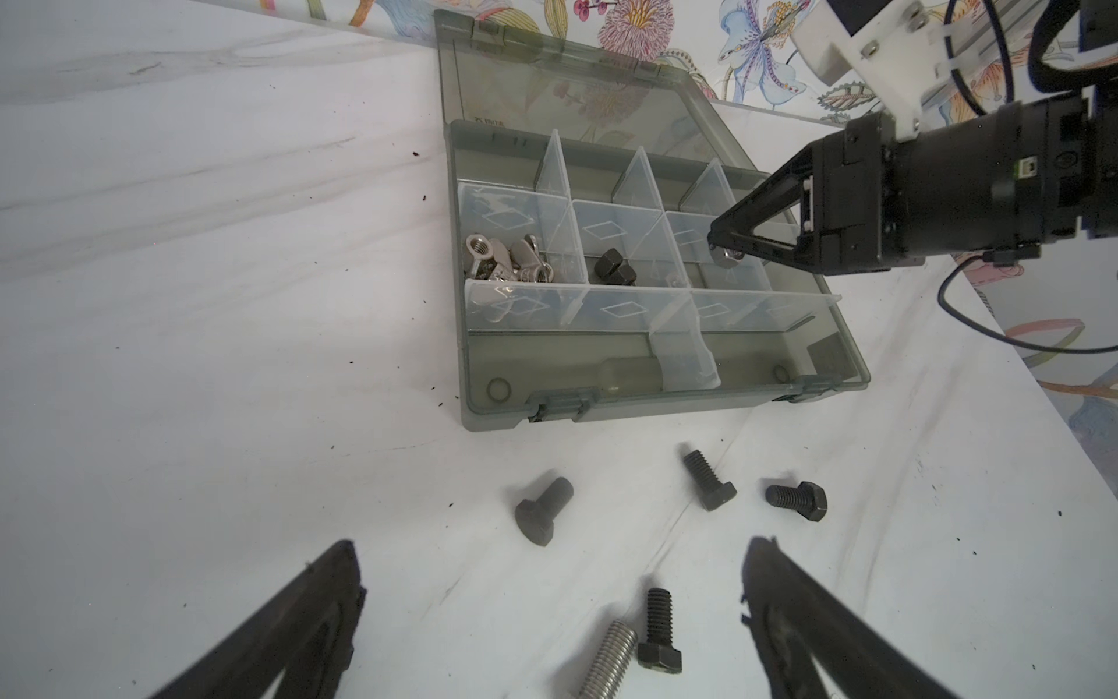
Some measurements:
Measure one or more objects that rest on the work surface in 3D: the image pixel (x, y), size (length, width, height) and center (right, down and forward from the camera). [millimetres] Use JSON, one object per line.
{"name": "black hex bolt", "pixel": [658, 653], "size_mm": [32, 18, 22], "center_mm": [51, 139, 216]}
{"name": "black hex bolt", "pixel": [534, 519], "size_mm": [35, 22, 21], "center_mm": [-9, 81, 223]}
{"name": "black hex bolt", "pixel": [715, 493], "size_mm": [32, 18, 21], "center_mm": [93, 79, 260]}
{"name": "black hex bolt", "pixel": [809, 498], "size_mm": [34, 21, 21], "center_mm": [160, 97, 276]}

